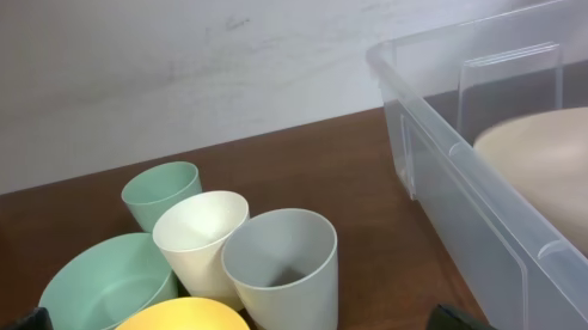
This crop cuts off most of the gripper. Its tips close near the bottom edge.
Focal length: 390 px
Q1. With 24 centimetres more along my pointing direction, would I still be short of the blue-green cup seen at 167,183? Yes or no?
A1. Yes.

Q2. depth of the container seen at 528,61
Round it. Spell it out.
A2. Thirty-nine centimetres.

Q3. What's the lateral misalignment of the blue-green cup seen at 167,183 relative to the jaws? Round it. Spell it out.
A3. Left: eight centimetres.

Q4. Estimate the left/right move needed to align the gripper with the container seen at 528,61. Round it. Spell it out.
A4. Right: twenty-nine centimetres.

